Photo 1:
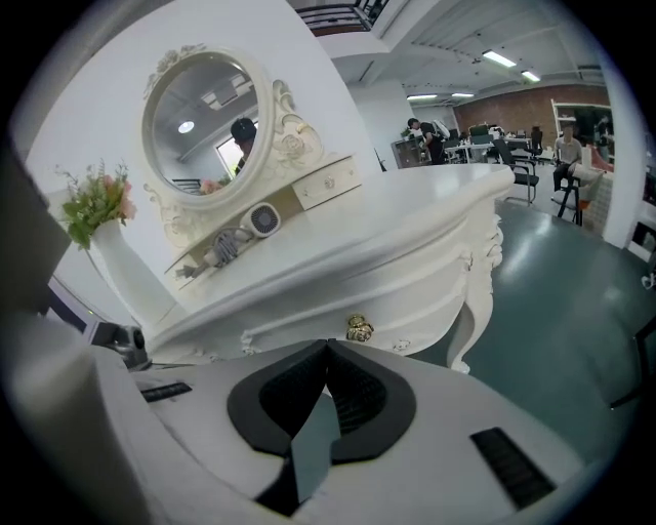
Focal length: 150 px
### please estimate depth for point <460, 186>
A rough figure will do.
That's 0.13m.

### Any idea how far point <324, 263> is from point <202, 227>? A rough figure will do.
Roughly 0.56m.

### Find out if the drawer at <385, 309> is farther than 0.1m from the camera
yes

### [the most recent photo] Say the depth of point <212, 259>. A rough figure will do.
Roughly 0.27m.

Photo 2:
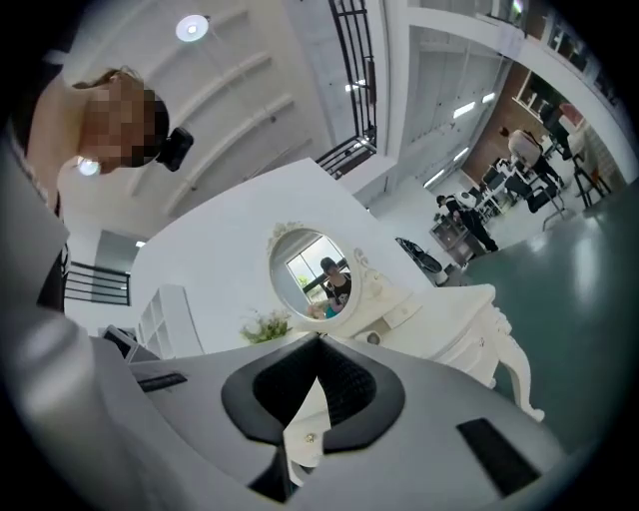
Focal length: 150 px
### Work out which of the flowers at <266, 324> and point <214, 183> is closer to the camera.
It looks like the flowers at <266, 324> is nearer.

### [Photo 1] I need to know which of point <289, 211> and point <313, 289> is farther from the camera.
Point <289, 211> is deeper.

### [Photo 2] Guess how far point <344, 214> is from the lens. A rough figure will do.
Roughly 0.88m.

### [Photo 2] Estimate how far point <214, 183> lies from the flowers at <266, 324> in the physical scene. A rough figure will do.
That's roughly 5.02m.

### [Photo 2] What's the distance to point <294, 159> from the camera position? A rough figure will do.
Depth: 4.42m.

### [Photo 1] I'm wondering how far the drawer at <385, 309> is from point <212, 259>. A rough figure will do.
Just about 0.32m.

